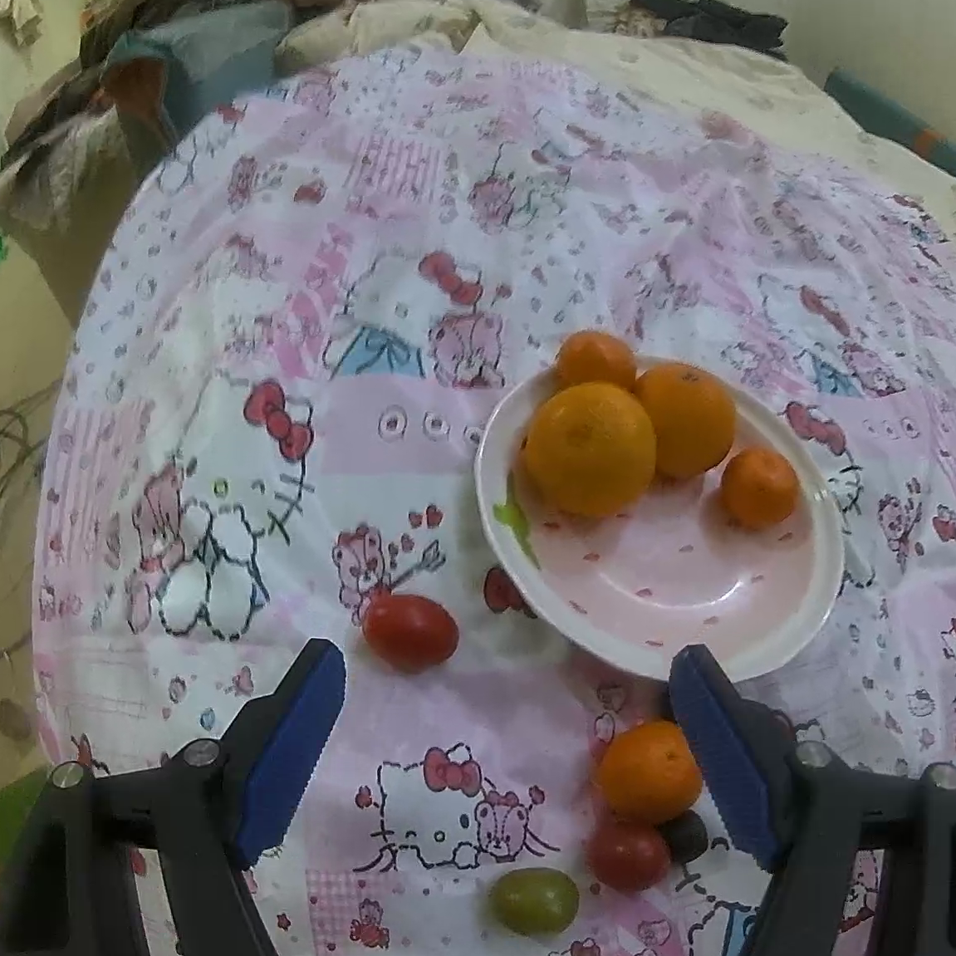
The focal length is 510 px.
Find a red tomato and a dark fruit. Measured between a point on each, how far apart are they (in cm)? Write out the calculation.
Red tomato: at (412, 634), depth ≈ 19.3 cm
Dark fruit: at (686, 835), depth ≈ 16.8 cm
Difference in the image plane ≈ 13.7 cm
Depth difference = 19.3 − 16.8 = 2.5 cm
Distance = √(difference in the image plane² + depth difference²) = √(13.7² + 2.5²) = 13.9 cm
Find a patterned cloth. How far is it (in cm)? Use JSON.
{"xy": [420, 231], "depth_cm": 34.9}
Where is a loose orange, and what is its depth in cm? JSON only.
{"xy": [649, 771], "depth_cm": 17.0}
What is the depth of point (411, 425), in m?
0.25
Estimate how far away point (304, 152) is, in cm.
34.3
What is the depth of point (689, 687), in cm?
10.1
